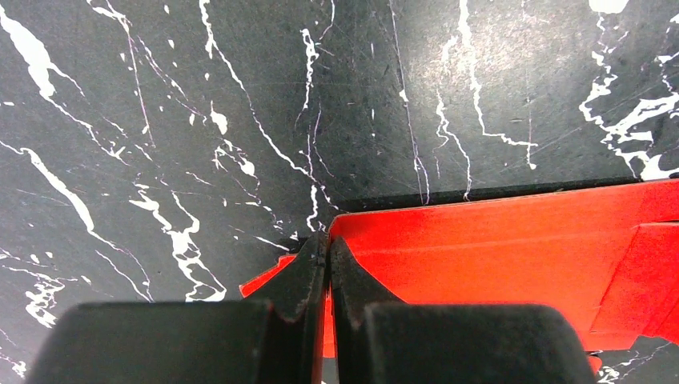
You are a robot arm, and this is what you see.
What's the camera depth reading for the spot at (401,78) in m?

about 0.117 m

which one closer to camera, the spot at (596,304) or the spot at (403,94)?

the spot at (403,94)

Distance of the spot at (581,337) relative to the spot at (596,304) in m?

about 0.031 m

Give me the range from the camera to the spot at (581,337). Use m.

about 0.192 m

